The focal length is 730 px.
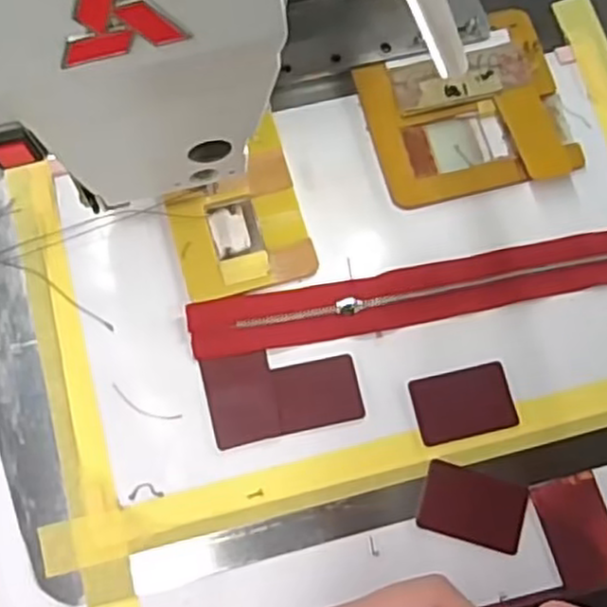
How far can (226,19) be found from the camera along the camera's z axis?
0.216m

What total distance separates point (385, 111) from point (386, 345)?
13.9 centimetres

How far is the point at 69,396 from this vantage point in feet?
1.249

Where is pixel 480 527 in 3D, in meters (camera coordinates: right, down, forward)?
(0.089, 0.113, 0.364)

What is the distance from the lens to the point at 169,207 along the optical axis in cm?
40.6

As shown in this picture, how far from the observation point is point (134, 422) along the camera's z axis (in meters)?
0.376

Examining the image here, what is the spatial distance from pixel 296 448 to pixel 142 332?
102 millimetres

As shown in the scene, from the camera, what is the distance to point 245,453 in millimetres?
373

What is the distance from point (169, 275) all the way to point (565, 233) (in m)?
0.222

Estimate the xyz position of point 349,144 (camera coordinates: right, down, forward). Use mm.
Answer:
(27, -92, 423)

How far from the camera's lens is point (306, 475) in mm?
370

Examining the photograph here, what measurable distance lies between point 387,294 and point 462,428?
3.22 inches

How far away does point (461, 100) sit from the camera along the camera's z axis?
1.400ft

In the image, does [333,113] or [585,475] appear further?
[333,113]

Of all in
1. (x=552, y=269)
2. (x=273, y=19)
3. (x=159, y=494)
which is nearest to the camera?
(x=273, y=19)

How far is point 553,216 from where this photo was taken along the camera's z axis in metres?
0.412

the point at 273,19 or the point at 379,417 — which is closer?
the point at 273,19

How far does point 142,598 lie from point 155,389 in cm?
10.2

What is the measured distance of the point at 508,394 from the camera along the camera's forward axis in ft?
1.251

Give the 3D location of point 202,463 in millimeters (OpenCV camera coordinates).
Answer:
(-52, 81, 370)

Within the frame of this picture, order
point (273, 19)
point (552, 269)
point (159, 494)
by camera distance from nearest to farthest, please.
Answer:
point (273, 19) → point (159, 494) → point (552, 269)

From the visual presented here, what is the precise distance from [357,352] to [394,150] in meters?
0.121

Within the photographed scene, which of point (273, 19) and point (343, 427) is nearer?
point (273, 19)
